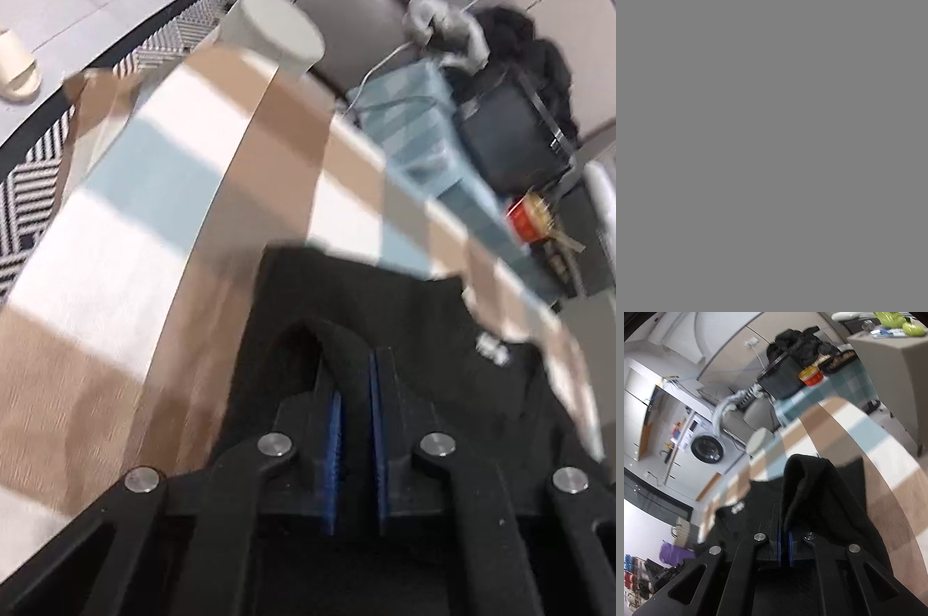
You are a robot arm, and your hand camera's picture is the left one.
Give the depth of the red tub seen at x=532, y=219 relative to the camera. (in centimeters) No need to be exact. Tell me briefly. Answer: 86 centimeters from the camera.
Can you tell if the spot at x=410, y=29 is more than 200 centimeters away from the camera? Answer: no
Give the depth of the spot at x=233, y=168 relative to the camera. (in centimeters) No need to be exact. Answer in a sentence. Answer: Its depth is about 24 centimeters.
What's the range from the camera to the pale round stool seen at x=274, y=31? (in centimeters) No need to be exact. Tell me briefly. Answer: Roughly 90 centimeters.
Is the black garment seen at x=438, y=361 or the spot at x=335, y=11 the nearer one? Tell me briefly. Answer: Going with the black garment seen at x=438, y=361.
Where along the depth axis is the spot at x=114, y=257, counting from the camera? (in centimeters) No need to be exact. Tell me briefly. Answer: 17 centimeters from the camera.
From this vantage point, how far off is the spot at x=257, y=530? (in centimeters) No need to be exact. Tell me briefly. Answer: Estimated at 6 centimeters.
